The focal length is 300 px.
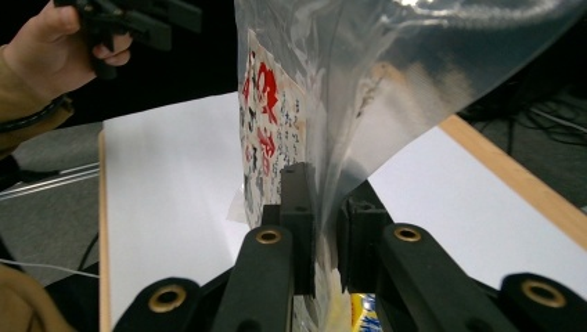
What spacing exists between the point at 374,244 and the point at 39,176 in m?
1.60

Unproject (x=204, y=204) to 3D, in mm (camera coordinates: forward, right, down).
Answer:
(385, -113, 49)

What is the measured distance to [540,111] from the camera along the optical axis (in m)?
1.66

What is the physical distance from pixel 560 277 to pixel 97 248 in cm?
123.8

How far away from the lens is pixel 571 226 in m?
0.38

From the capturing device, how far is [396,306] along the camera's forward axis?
0.07 m

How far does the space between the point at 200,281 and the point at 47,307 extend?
0.17 meters

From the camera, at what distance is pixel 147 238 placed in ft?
1.15

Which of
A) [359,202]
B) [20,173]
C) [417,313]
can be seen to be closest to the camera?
[417,313]

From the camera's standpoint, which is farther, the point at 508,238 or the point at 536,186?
the point at 536,186

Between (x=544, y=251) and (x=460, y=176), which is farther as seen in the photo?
(x=460, y=176)

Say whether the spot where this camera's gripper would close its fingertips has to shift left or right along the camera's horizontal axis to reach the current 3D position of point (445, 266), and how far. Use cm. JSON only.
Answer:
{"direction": "right", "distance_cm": 2.1}

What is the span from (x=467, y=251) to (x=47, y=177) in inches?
60.29

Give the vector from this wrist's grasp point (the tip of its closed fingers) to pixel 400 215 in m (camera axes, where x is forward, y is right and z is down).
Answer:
(0.266, 0.127, 0.055)

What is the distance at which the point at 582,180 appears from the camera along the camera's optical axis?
1339mm

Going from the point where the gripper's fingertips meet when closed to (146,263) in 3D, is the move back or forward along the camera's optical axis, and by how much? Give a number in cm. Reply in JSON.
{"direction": "forward", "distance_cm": 21.8}

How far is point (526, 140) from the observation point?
4.952 feet

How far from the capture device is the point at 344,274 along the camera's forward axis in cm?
7.9

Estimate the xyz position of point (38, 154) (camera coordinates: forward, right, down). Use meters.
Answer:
(1.345, -1.148, -0.053)

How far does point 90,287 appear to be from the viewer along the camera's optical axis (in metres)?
0.41

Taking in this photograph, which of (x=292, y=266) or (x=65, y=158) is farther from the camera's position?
(x=65, y=158)

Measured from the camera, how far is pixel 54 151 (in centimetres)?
135.5

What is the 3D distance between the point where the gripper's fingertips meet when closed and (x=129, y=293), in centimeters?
29.3

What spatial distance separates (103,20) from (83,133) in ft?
4.72

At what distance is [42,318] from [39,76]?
10.09 inches

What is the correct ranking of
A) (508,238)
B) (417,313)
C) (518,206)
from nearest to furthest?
1. (417,313)
2. (508,238)
3. (518,206)

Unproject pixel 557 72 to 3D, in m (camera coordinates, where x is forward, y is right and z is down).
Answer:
(1.506, 1.330, -0.471)
